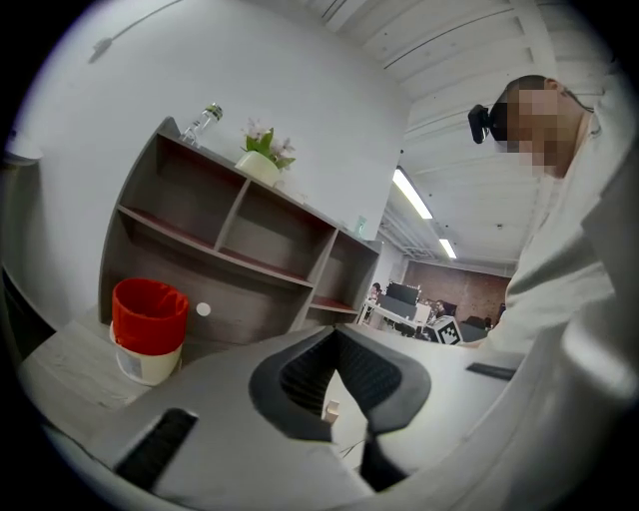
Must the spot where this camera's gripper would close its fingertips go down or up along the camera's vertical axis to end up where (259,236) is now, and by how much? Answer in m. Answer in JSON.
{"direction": "up", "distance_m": 0.111}

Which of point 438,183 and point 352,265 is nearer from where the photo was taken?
point 352,265

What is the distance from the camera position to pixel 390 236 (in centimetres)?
390.4

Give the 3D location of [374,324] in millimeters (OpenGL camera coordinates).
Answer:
(1090, -1594, -3032)

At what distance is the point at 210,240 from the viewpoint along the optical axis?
407 millimetres

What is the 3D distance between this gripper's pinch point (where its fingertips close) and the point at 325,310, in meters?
0.606

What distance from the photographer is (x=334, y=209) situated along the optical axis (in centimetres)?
63.1

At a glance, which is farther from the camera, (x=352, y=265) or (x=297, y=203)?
(x=352, y=265)

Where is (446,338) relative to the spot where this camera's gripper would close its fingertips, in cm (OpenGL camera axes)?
(25.6, -13.5, -13.7)

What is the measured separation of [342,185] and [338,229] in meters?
0.265

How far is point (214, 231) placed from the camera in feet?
1.352

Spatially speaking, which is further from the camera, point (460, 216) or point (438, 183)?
point (460, 216)

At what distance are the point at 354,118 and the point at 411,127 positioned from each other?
1.195 metres

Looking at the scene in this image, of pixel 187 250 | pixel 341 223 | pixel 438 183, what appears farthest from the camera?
pixel 438 183

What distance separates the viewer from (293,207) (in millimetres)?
452

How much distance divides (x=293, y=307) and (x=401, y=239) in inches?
162.08

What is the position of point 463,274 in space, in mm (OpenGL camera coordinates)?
(4065, -663, -3475)

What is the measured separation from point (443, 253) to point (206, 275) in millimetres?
4927

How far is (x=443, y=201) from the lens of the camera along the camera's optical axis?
2.075m

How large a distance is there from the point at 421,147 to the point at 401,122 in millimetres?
848

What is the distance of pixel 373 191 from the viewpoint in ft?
2.454

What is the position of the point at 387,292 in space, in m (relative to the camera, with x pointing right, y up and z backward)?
(1.214, -0.787, -2.745)

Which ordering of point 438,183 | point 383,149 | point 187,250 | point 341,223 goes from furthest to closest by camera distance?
point 438,183 → point 383,149 → point 341,223 → point 187,250

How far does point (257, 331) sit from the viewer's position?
516 mm

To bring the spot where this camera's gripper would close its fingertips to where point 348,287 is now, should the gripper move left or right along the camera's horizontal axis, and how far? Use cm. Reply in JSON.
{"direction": "right", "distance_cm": 10.6}

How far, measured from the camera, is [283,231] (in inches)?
21.10

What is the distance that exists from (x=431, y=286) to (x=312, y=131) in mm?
5100
